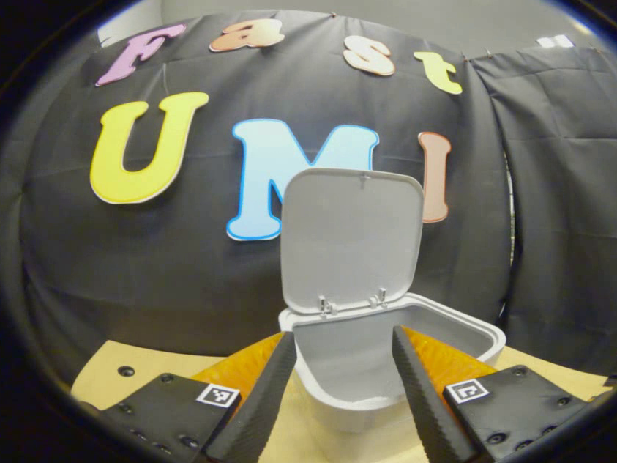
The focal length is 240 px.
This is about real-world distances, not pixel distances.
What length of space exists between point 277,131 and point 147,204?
391 millimetres

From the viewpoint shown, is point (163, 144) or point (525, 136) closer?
point (163, 144)

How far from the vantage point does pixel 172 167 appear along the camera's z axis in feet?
1.631

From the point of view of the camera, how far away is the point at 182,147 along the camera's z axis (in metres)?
0.497

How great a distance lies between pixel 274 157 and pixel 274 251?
26.1 centimetres

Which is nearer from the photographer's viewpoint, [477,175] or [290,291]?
[290,291]

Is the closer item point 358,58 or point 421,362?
point 421,362

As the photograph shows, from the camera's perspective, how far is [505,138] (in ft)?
2.264

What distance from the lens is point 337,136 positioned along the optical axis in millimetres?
575

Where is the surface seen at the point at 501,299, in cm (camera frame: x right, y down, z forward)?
(81.4, 34.3, 70.9)

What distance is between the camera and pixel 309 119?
0.561m

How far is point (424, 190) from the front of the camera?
2.170ft

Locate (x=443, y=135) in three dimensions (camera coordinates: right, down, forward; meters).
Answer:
(0.470, -0.394, 0.665)

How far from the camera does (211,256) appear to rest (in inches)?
21.25

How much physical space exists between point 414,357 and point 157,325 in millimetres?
688

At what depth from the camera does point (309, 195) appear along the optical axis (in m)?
0.287

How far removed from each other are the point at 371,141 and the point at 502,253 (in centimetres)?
73.3

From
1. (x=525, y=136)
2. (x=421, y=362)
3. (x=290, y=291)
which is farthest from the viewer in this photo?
(x=525, y=136)

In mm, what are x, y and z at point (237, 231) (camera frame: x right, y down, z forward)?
(-170, -1, 542)

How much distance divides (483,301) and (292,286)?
89.0 cm

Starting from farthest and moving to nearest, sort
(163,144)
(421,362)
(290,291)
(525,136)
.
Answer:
1. (525,136)
2. (163,144)
3. (290,291)
4. (421,362)

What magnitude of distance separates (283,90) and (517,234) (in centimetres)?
101.4

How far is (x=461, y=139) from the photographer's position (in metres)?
0.686
